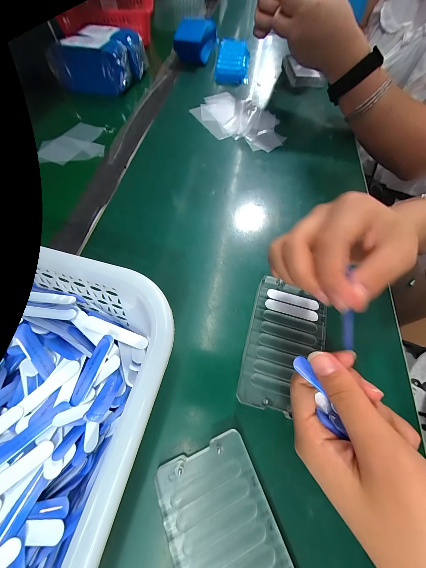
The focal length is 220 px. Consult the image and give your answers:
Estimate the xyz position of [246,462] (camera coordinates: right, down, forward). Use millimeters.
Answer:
(25, 133, 163)

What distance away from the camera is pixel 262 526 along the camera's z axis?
0.14 meters

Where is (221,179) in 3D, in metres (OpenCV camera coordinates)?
(0.012, -0.150, 0.313)

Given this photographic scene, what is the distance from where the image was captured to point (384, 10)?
0.41 metres

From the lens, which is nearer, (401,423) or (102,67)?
(401,423)

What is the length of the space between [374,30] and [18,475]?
828 millimetres

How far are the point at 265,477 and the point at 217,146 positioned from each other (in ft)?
1.35

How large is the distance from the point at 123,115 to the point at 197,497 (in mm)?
598

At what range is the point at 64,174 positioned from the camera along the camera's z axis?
316mm

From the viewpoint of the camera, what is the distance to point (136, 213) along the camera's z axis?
0.28 m

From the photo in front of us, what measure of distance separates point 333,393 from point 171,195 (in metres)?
0.28

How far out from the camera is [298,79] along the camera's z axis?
444 mm

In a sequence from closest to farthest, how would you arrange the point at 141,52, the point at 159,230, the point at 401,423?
the point at 401,423 < the point at 159,230 < the point at 141,52

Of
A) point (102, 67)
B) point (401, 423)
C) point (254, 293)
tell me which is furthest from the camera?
point (102, 67)

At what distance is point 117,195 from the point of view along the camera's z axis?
0.955 ft

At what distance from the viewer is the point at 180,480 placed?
0.15 meters

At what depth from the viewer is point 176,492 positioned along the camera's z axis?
0.15 m

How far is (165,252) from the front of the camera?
255 mm

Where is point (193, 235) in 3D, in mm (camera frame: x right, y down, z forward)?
(-24, -60, 270)

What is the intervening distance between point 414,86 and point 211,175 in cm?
37.6

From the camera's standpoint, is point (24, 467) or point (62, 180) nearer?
point (24, 467)

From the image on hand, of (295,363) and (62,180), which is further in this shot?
(62,180)

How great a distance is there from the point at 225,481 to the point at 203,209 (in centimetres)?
27.5
